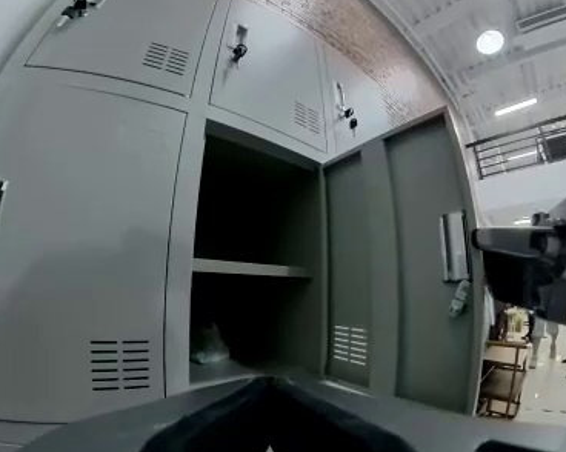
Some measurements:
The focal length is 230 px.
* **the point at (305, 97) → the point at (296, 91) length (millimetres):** 26
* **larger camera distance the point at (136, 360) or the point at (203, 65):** point at (203, 65)
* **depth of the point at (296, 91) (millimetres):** 481
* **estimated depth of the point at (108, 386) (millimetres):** 176
